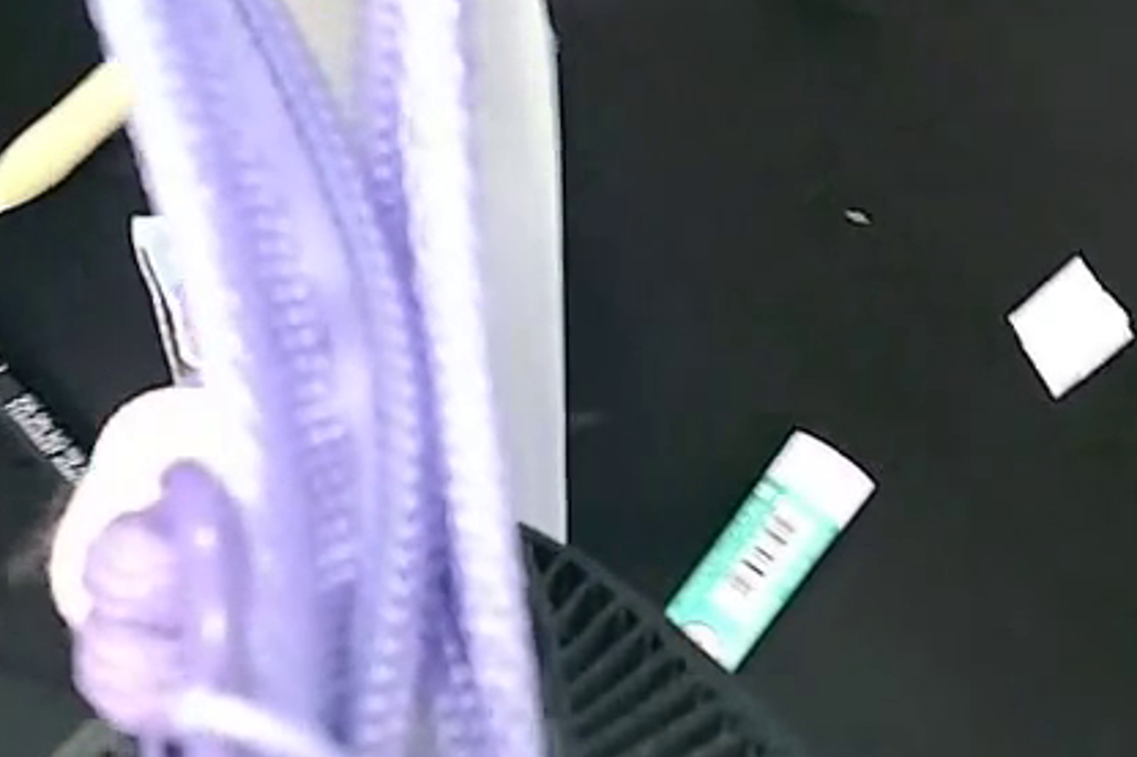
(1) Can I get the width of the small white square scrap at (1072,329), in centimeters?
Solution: I'd put it at 2.4 cm.
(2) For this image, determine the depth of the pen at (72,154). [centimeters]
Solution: The camera is 26.3 cm from the pen at (72,154).
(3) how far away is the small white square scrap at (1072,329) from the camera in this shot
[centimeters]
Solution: I'd estimate 29.0 cm.
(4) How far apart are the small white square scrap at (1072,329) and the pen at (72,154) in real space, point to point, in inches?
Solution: Looks like 9.0 in.
